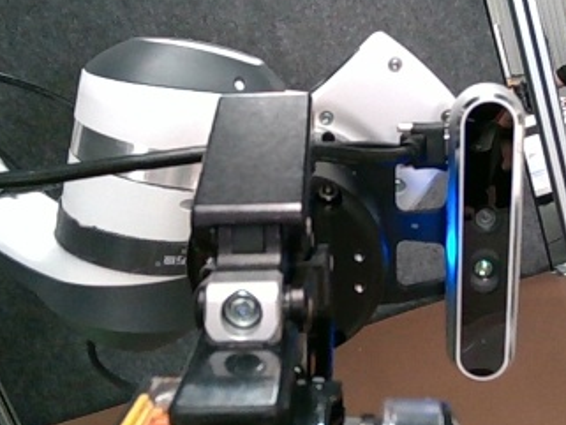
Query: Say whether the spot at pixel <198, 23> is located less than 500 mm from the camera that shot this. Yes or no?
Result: No.
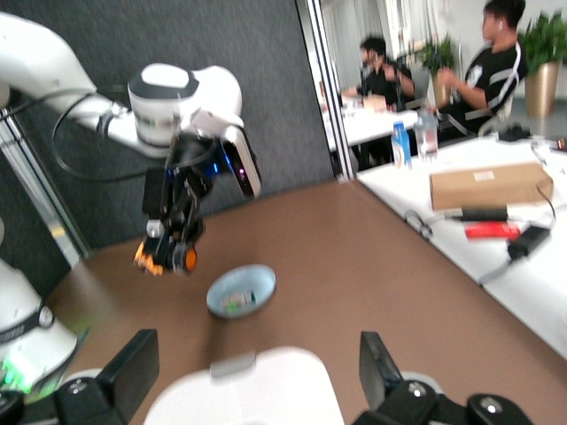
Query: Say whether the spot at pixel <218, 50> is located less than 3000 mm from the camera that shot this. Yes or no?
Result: Yes.
